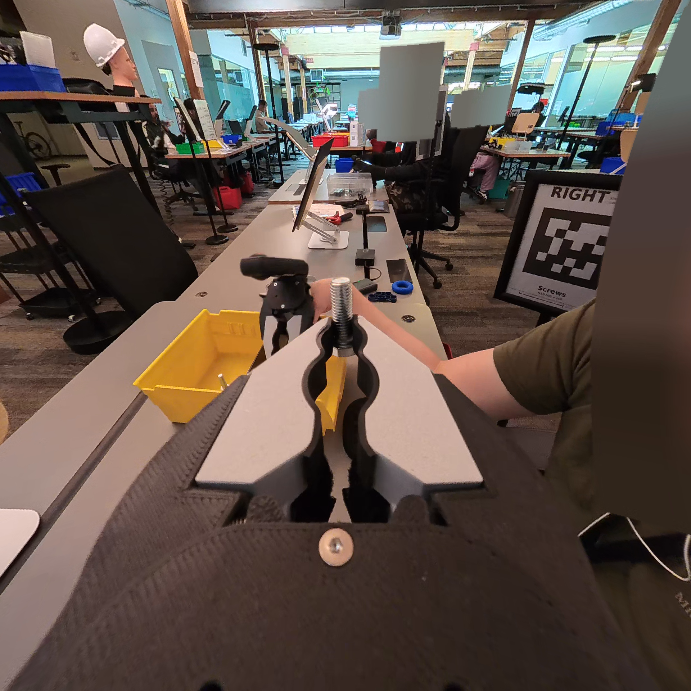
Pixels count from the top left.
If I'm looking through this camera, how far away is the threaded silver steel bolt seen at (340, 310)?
131 millimeters
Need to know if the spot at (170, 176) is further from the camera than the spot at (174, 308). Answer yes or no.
yes
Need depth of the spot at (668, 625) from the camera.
240 millimeters
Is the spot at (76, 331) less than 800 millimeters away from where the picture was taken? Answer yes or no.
no
